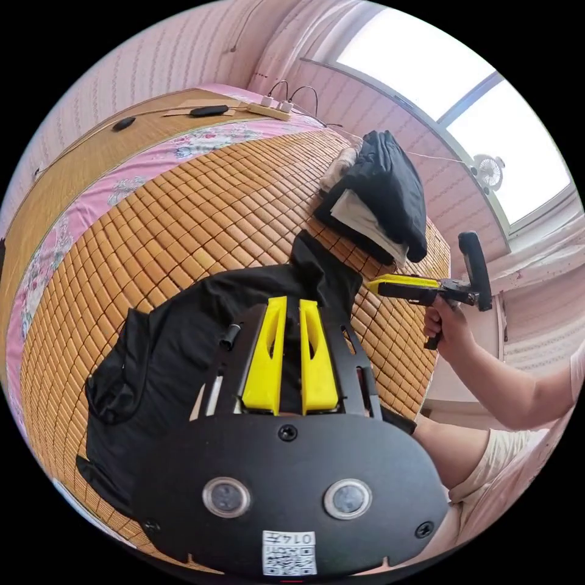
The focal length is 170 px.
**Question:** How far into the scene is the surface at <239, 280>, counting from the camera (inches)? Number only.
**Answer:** 9.4

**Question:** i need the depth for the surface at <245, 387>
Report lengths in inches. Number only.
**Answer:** 2.5

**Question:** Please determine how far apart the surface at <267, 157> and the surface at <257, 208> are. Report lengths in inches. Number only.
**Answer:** 8.0

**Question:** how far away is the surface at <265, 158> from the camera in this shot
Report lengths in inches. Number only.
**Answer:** 13.8

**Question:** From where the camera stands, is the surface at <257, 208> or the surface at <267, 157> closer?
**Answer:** surface at <257, 208>

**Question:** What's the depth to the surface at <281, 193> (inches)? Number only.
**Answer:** 12.9

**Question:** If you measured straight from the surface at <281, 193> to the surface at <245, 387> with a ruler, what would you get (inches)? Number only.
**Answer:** 14.7

